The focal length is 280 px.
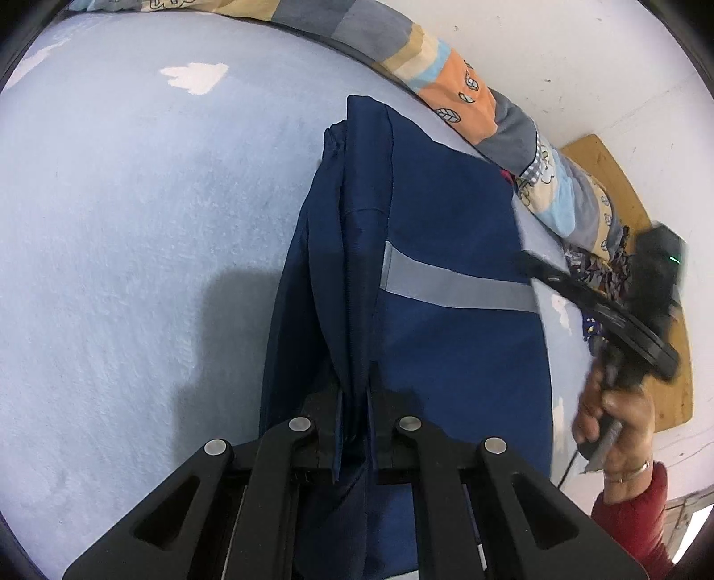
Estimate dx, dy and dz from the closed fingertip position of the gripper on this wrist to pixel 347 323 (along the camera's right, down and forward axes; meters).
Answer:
(-0.003, -0.024, -0.007)

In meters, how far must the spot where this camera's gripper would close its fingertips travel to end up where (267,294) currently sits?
0.07

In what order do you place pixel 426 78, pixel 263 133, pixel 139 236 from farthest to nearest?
pixel 426 78 > pixel 263 133 > pixel 139 236

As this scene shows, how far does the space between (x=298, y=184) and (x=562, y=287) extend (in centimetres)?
21.7

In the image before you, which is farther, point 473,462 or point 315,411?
point 315,411

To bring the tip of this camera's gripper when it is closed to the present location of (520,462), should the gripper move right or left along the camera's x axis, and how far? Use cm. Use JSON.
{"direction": "right", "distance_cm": 4.6}

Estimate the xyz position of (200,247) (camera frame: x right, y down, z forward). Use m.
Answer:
(-0.094, -0.031, 0.146)

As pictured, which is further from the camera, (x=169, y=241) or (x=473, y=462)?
(x=169, y=241)

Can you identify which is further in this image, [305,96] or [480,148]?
[480,148]

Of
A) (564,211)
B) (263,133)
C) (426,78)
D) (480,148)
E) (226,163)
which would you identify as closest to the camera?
(226,163)

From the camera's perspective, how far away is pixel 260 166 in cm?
18.8

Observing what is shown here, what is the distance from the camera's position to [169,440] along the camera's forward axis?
0.338 feet

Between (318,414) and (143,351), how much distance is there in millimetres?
102

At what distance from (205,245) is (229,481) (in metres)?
0.14

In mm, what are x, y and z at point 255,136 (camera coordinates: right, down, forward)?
(-85, -139, 195)

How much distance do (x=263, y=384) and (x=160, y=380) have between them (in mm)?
58

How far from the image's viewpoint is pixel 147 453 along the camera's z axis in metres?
0.09

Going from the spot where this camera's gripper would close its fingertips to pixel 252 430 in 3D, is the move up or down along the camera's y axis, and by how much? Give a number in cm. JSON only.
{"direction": "down", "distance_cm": 3.7}

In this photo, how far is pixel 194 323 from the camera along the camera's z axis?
0.13m

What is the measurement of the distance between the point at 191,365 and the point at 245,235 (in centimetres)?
8.8

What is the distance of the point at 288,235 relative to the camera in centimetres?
18.2

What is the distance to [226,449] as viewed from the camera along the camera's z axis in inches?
2.52

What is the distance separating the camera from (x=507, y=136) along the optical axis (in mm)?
439

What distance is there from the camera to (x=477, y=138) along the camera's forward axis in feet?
1.52

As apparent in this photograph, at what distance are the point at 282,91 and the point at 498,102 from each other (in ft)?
1.64

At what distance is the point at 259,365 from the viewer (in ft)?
0.48

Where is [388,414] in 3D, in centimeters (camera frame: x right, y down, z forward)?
(1.1, 3.9, 8.5)
